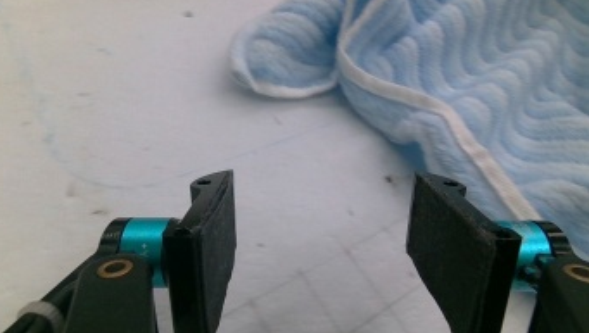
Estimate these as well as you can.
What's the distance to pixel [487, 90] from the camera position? It's 19.9 centimeters away.
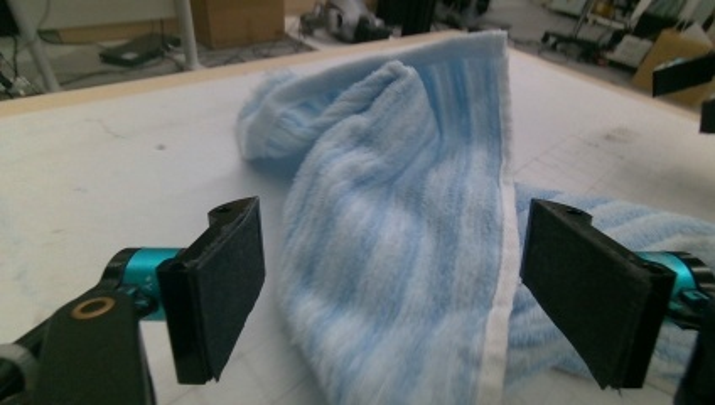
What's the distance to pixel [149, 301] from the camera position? It's 7.1 centimeters away.
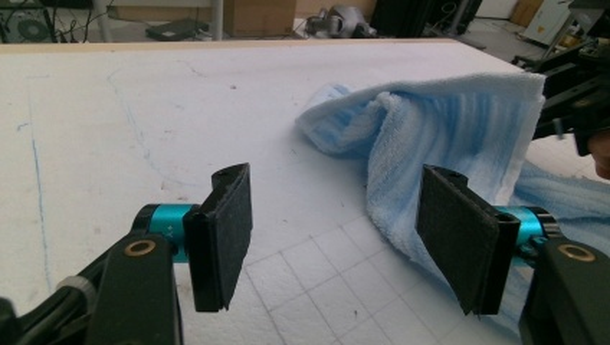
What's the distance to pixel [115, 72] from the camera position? It's 26.6 centimeters away.
